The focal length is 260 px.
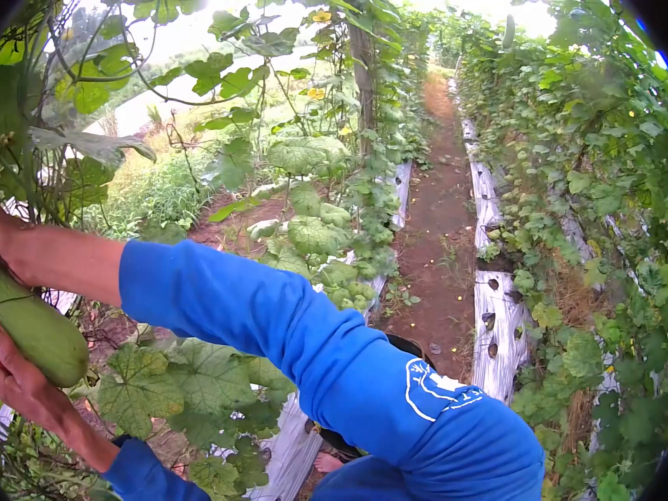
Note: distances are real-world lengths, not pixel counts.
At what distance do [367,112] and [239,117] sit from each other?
36.58 inches

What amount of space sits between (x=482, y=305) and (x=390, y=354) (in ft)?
5.962

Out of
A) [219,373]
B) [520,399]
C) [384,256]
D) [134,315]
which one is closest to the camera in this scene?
[134,315]

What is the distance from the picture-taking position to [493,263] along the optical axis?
1.825 m

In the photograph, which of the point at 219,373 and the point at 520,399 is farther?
the point at 520,399

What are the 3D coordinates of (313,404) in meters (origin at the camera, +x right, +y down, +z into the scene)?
(-0.014, 0.113, 0.164)

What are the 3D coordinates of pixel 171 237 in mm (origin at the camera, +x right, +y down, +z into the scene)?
(-201, -19, 272)

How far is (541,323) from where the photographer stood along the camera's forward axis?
4.245 feet

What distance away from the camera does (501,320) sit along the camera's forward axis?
4.834 ft

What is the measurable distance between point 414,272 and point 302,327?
72.34 inches

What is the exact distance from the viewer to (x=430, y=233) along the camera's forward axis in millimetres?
2227

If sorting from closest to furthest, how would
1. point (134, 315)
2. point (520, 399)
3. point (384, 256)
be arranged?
point (134, 315) → point (520, 399) → point (384, 256)

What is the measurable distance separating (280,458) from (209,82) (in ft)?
5.008

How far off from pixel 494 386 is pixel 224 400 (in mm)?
1557

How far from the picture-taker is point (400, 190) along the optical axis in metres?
2.520

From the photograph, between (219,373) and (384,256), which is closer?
(219,373)

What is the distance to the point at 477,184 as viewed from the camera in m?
2.635

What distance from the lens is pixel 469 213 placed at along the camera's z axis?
2399 millimetres

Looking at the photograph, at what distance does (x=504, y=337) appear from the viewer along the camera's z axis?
1385 mm

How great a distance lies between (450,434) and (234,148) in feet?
2.396

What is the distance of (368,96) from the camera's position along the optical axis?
1.225 meters

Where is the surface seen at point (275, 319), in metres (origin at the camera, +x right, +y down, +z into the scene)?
(-0.045, 0.053, 0.189)
